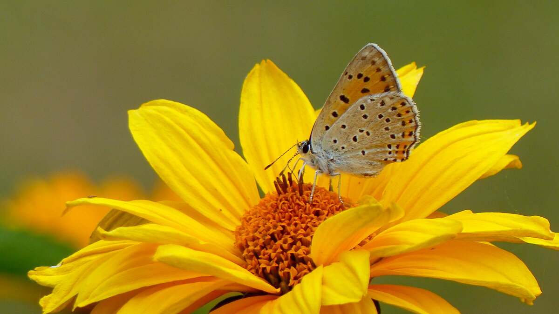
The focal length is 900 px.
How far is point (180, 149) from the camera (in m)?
0.127
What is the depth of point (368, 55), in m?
0.120
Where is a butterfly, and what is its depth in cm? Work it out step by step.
Position in the image: (362, 122)
Endpoints: (310, 202), (393, 68)
Span in pixels = √((393 - 310)² + (202 - 68)²) = 158 px
True span ≈ 2.2 cm
Depth = focal length · true span / span in pixels = 900 · 2.2 / 158 = 12.5 cm
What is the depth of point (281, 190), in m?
0.129
